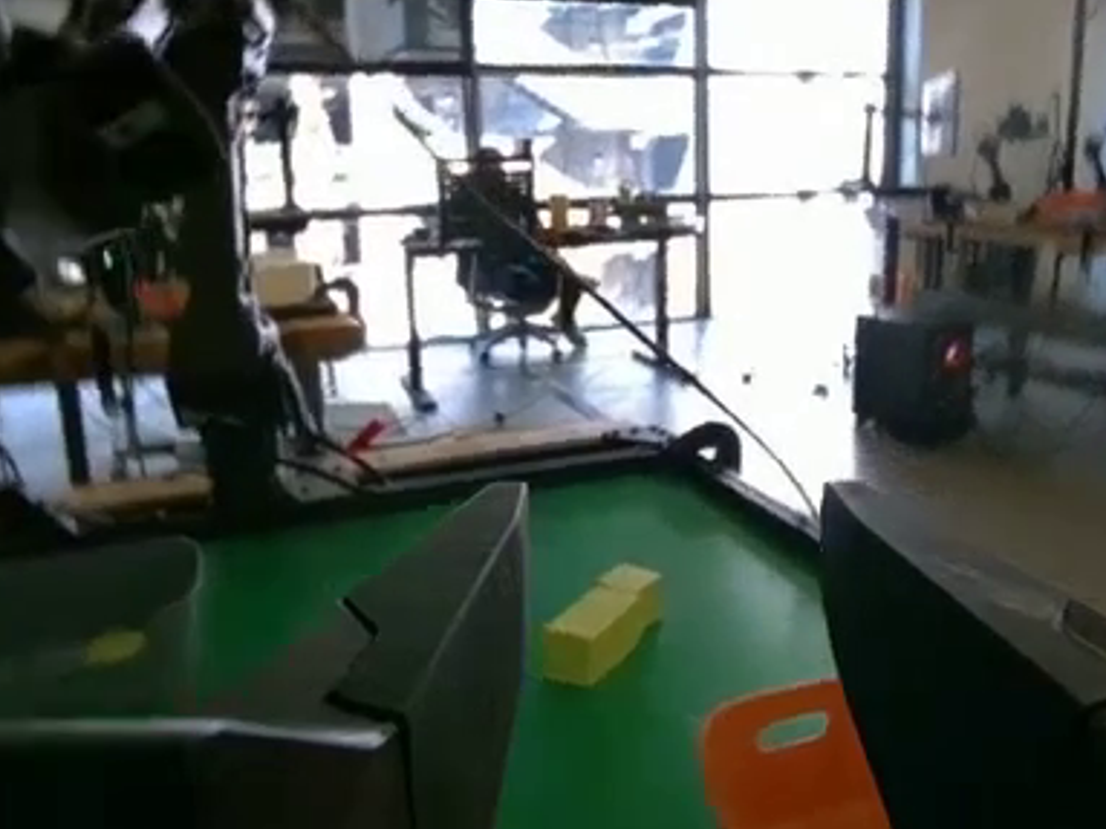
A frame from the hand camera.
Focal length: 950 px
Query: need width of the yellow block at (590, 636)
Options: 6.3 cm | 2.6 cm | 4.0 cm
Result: 4.0 cm
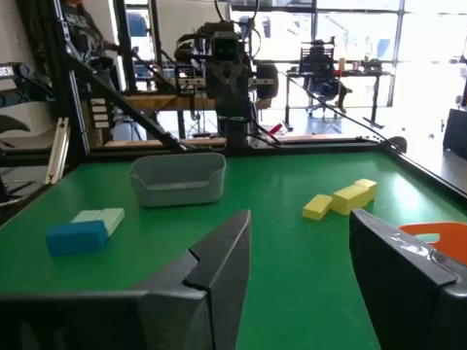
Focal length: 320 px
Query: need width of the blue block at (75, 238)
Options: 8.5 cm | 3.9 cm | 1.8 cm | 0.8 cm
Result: 3.9 cm
